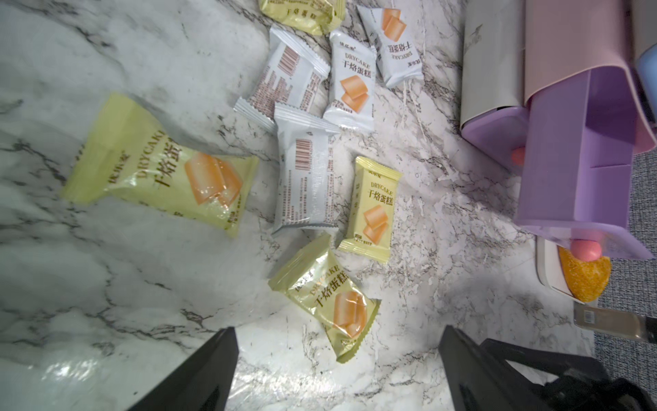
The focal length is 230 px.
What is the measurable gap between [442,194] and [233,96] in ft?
0.795

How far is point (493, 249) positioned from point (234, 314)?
0.344m

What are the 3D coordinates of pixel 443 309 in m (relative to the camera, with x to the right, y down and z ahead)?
(0.123, 0.106, 0.261)

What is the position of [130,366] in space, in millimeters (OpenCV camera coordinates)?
(-110, 78, 122)

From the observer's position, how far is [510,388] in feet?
0.206

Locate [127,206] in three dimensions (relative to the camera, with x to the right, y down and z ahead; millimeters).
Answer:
(-116, -2, 128)

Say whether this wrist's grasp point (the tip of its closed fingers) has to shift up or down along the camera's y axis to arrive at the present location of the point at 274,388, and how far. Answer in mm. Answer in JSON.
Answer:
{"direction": "down", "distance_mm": 66}

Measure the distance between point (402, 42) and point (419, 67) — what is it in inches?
1.15

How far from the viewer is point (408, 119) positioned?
262 millimetres

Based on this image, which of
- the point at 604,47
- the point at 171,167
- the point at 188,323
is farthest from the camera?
the point at 604,47

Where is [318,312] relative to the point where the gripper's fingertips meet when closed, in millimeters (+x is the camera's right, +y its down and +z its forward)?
(-12, 18, 67)

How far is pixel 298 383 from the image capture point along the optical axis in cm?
16.8

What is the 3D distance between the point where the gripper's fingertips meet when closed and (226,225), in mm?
91

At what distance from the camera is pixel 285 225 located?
6.41 inches

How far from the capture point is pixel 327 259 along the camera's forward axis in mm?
166

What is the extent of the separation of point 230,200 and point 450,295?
10.16 inches

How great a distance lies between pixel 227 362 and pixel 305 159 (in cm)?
11.8

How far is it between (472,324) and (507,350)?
89 mm

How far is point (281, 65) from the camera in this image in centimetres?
16.9

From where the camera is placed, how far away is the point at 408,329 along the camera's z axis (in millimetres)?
230

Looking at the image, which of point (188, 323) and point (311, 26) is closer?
point (188, 323)

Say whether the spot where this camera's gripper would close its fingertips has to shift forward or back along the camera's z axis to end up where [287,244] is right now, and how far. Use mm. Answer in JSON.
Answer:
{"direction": "forward", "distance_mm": 79}

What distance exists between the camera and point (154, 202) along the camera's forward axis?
117 mm

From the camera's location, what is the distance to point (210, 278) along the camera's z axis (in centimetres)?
14.5

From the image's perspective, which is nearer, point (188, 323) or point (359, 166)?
point (188, 323)

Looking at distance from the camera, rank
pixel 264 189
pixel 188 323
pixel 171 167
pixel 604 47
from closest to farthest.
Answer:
pixel 171 167
pixel 188 323
pixel 264 189
pixel 604 47

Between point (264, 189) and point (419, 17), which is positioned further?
point (419, 17)
